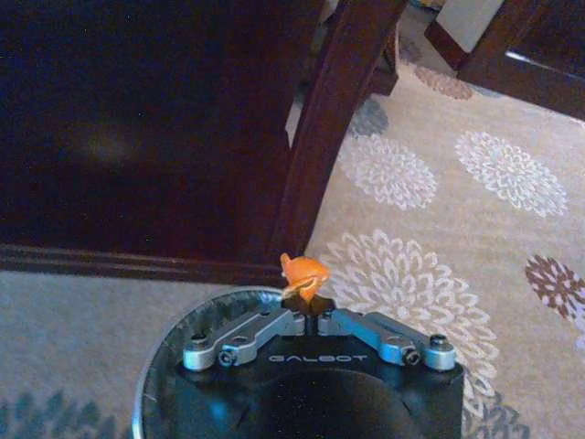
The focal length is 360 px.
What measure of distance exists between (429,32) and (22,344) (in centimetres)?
232.2

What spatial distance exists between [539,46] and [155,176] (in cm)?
180.6

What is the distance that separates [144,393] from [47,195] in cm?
50.2

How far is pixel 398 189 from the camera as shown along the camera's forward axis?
3.420 feet

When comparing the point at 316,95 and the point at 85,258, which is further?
the point at 85,258

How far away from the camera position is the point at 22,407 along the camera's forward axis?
0.49m

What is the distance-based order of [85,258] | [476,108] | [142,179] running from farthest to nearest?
[476,108] → [142,179] → [85,258]

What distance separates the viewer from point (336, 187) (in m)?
0.97

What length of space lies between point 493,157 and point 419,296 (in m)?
0.80

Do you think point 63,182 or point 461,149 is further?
point 461,149

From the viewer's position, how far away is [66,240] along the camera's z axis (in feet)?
2.02

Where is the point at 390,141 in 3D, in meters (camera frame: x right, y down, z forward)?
(0.340, -0.270, 1.195)

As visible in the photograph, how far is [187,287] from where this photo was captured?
66.2 cm

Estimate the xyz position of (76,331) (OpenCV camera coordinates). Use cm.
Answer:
(-33.9, 17.5, 56.6)

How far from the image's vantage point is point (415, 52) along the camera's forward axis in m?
1.79

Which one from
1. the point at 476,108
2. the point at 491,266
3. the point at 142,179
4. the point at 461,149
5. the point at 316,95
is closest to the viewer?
the point at 316,95

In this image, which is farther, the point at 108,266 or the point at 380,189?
the point at 380,189

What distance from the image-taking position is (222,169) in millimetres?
802

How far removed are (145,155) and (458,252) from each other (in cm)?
80.6

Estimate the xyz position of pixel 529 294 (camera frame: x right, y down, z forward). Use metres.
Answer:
(0.623, 0.189, 0.918)

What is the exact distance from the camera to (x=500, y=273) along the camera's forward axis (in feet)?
3.09

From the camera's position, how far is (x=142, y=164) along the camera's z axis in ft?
2.44

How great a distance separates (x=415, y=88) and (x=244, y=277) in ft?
4.10
